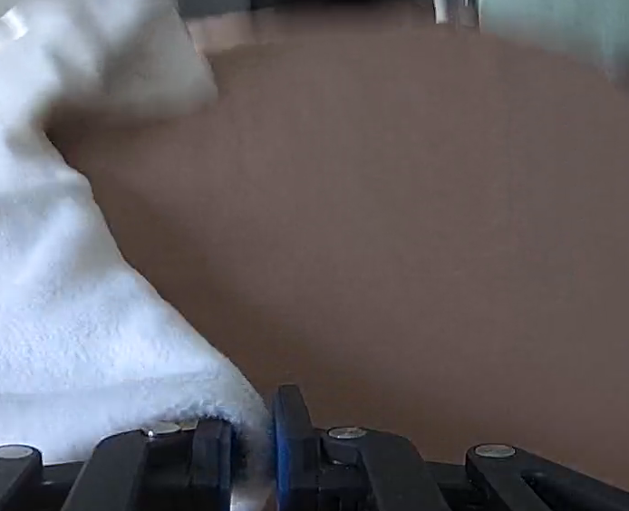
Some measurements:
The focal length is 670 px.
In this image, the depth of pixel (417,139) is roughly 42 cm.
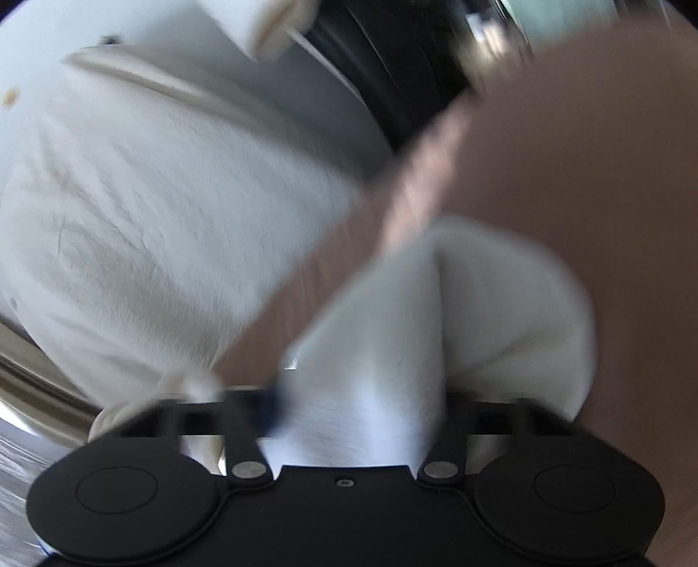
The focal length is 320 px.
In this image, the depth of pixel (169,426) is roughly 7 cm.
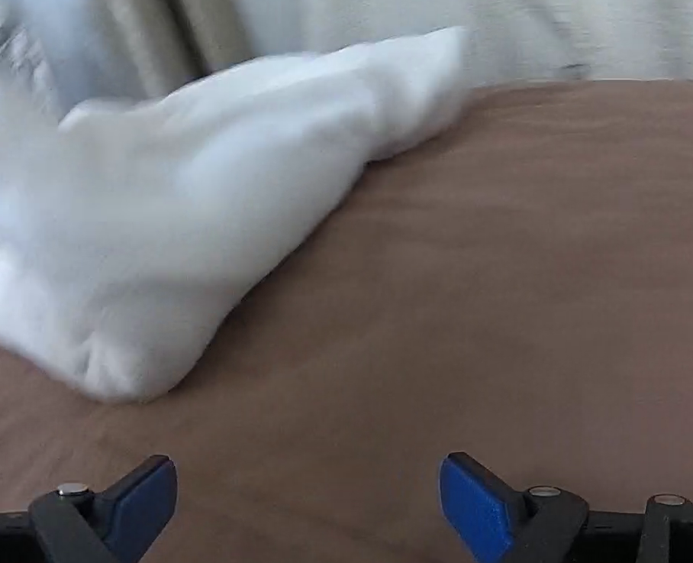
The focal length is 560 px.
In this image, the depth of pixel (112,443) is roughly 22 cm.
